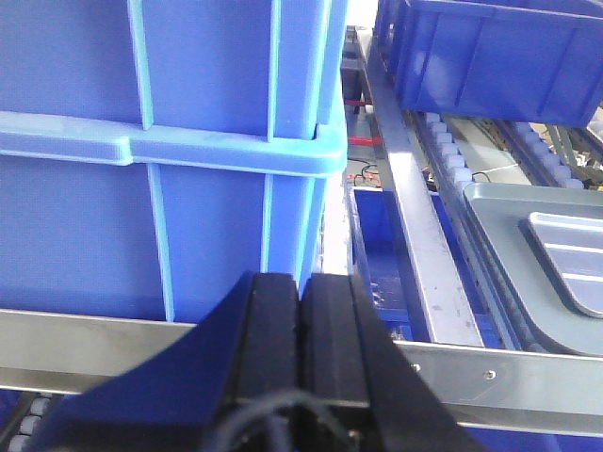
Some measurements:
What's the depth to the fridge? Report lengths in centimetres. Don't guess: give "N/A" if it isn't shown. N/A
